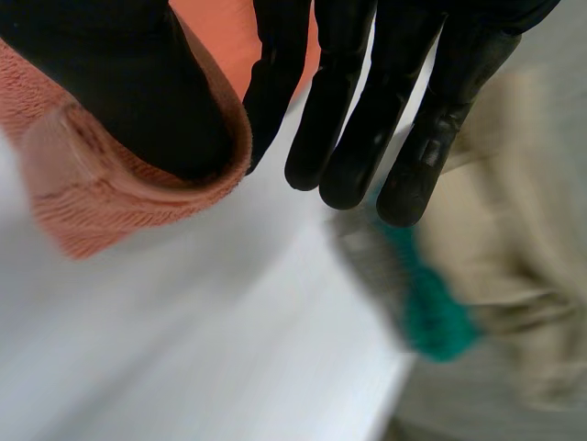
farther one between point column 33, row 409 and point column 511, row 93:
Point column 511, row 93
closer to camera (point column 105, row 328 vs point column 470, row 188):
Point column 105, row 328
point column 461, row 277 range from camera:
25.0 centimeters
point-to-point distance point column 470, row 188–point column 368, row 317:
14.9 centimeters
point column 365, row 287 depth from viewpoint:
33.8 centimeters
point column 368, row 317 depth value:
32.8 centimeters
Euclidean distance point column 365, row 287 to point column 461, row 277:
10.3 centimeters
